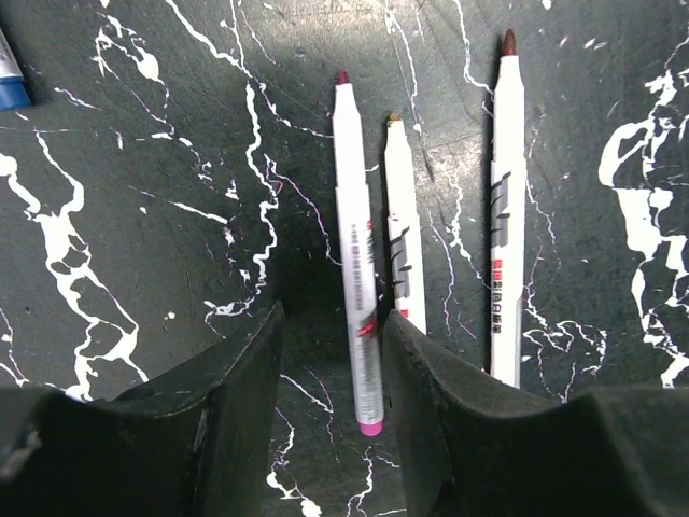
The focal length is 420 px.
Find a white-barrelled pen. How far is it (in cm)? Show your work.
Location: (508, 167)
Endpoints: (491, 208), (524, 208)
Size in pixels = 524 - 491 = 33 px
Physical size ≈ 1.0 cm
Distance from the camera = focal length × physical size / size in pixels = 420 × 1.0 / 33 = 12.7 cm
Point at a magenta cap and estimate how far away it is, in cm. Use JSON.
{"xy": [369, 430], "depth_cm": 17.1}
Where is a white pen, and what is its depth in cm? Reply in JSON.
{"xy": [403, 220], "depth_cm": 13.5}
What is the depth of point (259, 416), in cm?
11.0
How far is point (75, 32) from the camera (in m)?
0.114
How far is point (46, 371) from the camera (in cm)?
15.8
